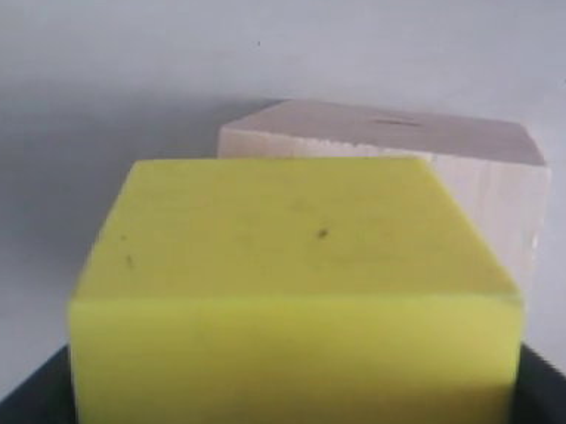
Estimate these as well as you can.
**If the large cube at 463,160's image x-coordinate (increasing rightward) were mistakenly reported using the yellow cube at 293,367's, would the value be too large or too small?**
Too small

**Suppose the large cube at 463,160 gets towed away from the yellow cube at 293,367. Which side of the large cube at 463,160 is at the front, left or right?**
Right

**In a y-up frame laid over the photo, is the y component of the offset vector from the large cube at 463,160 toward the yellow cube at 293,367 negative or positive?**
Negative

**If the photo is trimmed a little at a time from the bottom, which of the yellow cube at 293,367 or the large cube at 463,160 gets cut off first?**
The yellow cube

